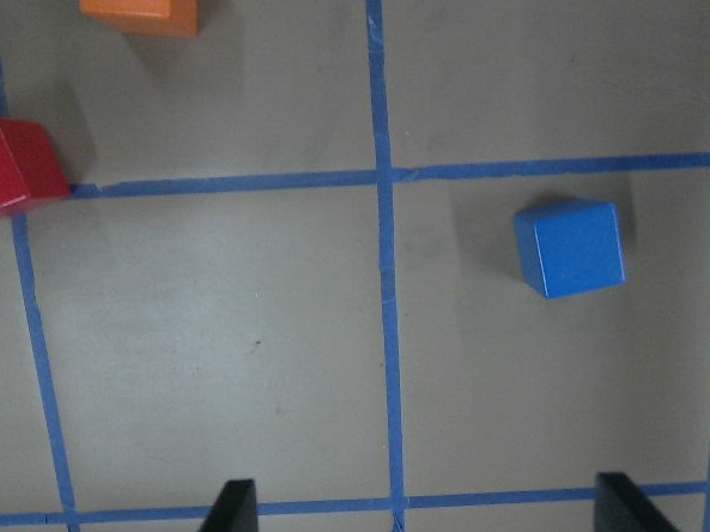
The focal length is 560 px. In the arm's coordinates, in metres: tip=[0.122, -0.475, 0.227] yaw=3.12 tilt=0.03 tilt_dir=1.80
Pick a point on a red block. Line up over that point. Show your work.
Red block: pixel (31, 180)
Going straight down, the gripper lands at: (396, 324)
Offset right in the picture ≈ -0.214 m
Offset up in the picture ≈ 0.101 m
Picture right, in the arm's axes = (cos(yaw), sin(yaw)) = (cos(3.12), sin(3.12)) = (-1.000, 0.022)
Picture up, in the arm's axes = (-sin(yaw), cos(yaw)) = (-0.022, -1.000)
Move = offset right × picture right + offset up × picture up = -0.214 × (-1.000, 0.022) + 0.101 × (-0.022, -1.000) = (0.212, -0.106) m
New position = tip + move = (0.122, -0.475) + (0.212, -0.106) = (0.334, -0.581) m
Length of the move = √(0.212² + (-0.106)²) = 0.237 m
Lined up before the move (within 0.02 m)? 0.237 ≥ 0.02, so no
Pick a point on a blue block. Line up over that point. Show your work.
Blue block: pixel (568, 240)
Going straight down, the gripper lands at: (396, 324)
Offset right in the picture ≈ 0.101 m
Offset up in the picture ≈ 0.059 m
Picture right, in the arm's axes = (cos(yaw), sin(yaw)) = (cos(3.12), sin(3.12)) = (-1.000, 0.022)
Picture up, in the arm's axes = (-sin(yaw), cos(yaw)) = (-0.022, -1.000)
Move = offset right × picture right + offset up × picture up = 0.101 × (-1.000, 0.022) + 0.059 × (-0.022, -1.000) = (-0.102, -0.057) m
New position = tip + move = (0.122, -0.475) + (-0.102, -0.057) = (0.020, -0.532) m
Length of the move = √((-0.102)² + (-0.057)²) = 0.117 m
Lined up before the move (within 0.02 m)? 0.117 ≥ 0.02, so no
